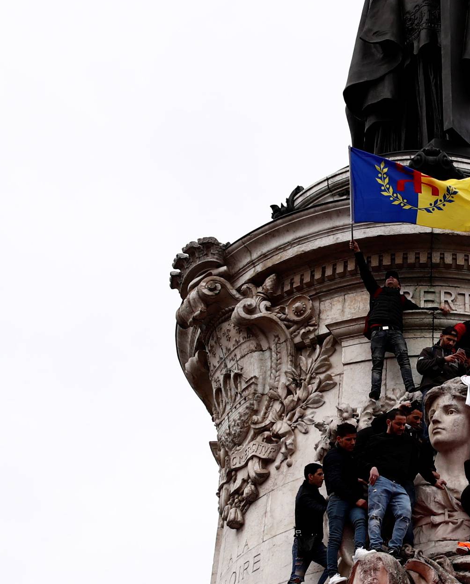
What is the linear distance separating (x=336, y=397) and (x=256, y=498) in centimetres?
151

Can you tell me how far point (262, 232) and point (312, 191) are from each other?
217cm

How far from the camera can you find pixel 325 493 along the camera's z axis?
17.4 m

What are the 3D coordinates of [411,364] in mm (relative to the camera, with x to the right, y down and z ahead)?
(2067, 841, 18575)

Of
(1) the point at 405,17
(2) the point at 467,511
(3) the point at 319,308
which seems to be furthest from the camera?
(1) the point at 405,17

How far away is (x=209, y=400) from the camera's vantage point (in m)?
21.8

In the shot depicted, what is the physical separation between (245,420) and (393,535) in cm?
378

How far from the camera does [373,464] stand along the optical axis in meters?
16.5

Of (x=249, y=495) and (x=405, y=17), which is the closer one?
(x=249, y=495)

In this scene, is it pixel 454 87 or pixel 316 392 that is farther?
pixel 454 87

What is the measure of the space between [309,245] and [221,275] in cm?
132

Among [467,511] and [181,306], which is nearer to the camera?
[467,511]

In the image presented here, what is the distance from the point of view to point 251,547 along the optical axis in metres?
18.3

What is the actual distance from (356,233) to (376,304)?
1594 mm

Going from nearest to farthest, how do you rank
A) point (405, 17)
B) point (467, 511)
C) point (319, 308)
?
point (467, 511)
point (319, 308)
point (405, 17)

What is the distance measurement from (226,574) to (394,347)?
3.35 metres

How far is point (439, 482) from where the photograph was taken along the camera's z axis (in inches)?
660

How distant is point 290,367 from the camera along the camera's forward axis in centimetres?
1929

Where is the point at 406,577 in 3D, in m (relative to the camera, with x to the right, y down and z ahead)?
(1.64, 2.73, 15.11)

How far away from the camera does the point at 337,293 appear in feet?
65.1

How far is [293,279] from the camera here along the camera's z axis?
20.1 meters

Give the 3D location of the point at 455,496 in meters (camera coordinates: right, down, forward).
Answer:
(2.32, 2.15, 16.64)

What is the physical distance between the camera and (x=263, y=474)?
731 inches
